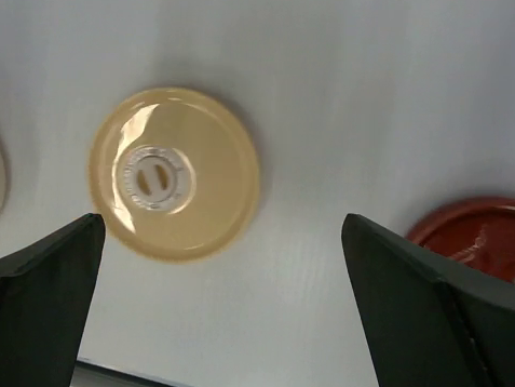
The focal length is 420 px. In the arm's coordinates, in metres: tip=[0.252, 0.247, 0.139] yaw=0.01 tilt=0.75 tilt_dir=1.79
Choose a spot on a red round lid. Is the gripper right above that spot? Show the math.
Red round lid: pixel (514, 240)
Spot straight below the gripper: (260, 175)
Offset right in the picture ≈ 0.148 m
Offset up in the picture ≈ -0.036 m
Picture right, in the arm's axes = (cos(yaw), sin(yaw)) = (cos(0.01), sin(0.01)) = (1.000, 0.010)
Picture up, in the arm's axes = (-sin(yaw), cos(yaw)) = (-0.010, 1.000)
Move = offset right × picture right + offset up × picture up = 0.148 × (1.000, 0.010) + (-0.036) × (-0.010, 1.000) = (0.148, -0.035) m
New position = tip + move = (0.252, 0.247) + (0.148, -0.035) = (0.400, 0.212) m
Length of the move = √(0.148² + (-0.035)²) = 0.152 m
Lined up (within 0.02 m)? 0.152 ≥ 0.02, so no
